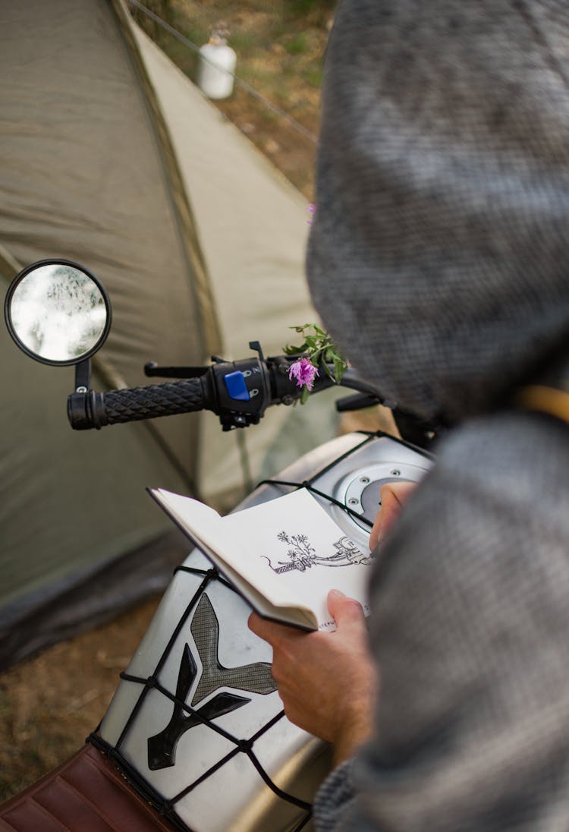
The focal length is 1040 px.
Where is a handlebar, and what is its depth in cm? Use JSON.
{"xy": [227, 396], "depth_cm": 96.0}
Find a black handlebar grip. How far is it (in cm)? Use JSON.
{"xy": [137, 403], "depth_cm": 93.5}
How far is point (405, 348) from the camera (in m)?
0.58
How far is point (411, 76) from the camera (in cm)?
57.2
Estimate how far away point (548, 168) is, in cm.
56.1
